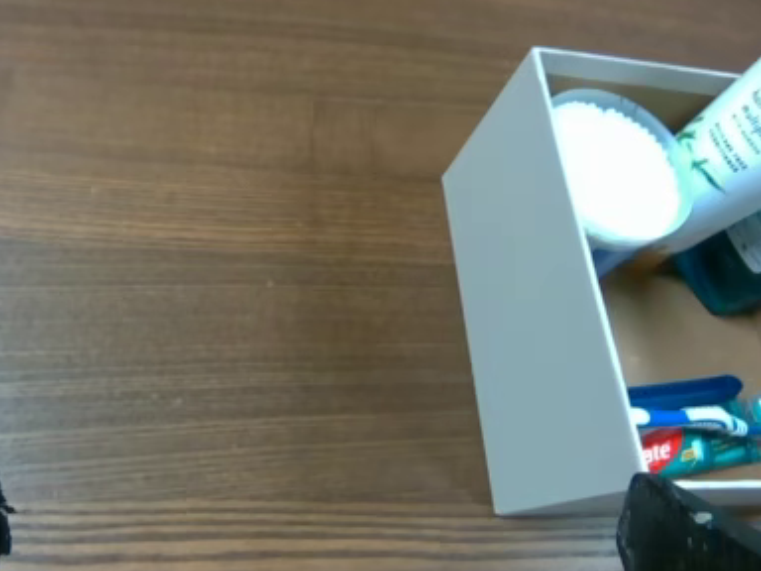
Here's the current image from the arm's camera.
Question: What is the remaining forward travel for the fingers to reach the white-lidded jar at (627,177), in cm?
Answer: approx. 20.7 cm

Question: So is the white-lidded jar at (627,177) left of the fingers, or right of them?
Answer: right

